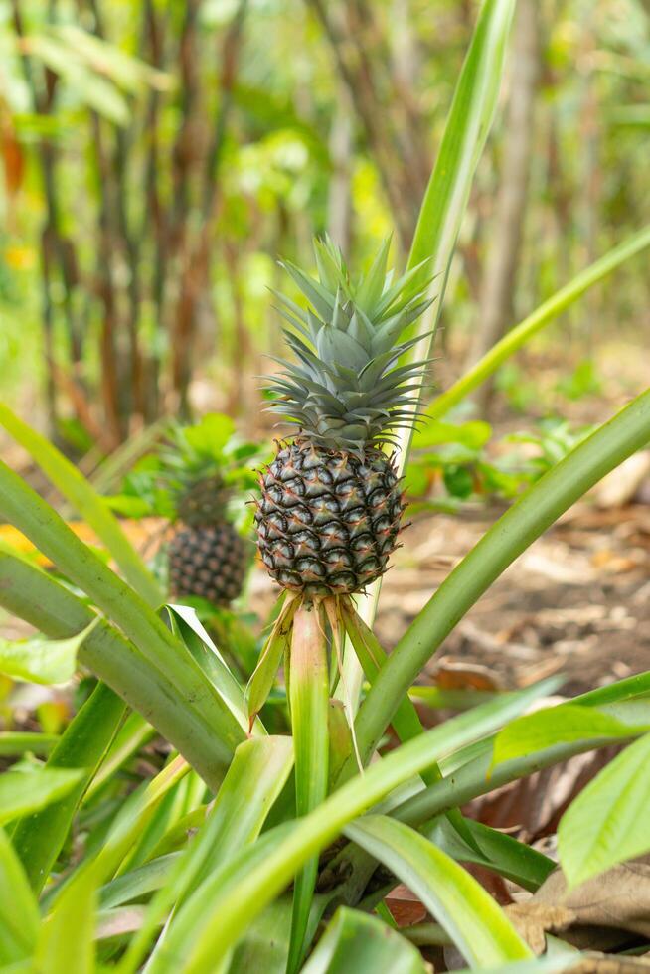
Prompt: Depth reading at the dark brown pineapple at pixel <327, 519>? Roughly is fine.
Response: The depth is 942 millimeters.

Prompt: How far away does the pineapple crown at pixel <350, 352> sit from the point where this was shot? Roughly is fine.
Response: Looks like 958 millimeters.

Prompt: Depth estimate for the unripe green pineapple at pixel <339, 427>, please. Roughly is fine.
Response: I'd say 966 millimeters.

Prompt: Please determine how far apart the dark brown pineapple at pixel <327, 519> and the point at <190, 701> are. Roughly is fine.
Response: Best guess: 160 millimeters.

